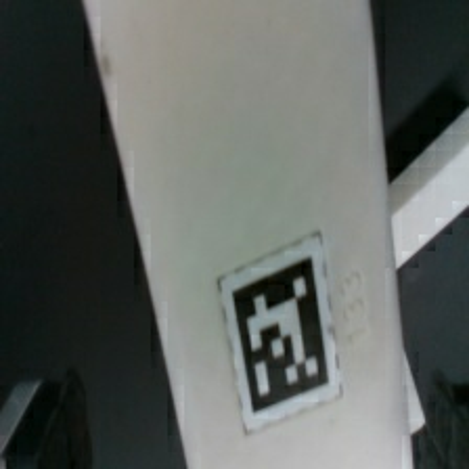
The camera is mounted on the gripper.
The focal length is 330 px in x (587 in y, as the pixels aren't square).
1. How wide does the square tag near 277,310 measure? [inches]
Just about 1.0 inches.
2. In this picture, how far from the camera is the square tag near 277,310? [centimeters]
8.3 centimeters from the camera.
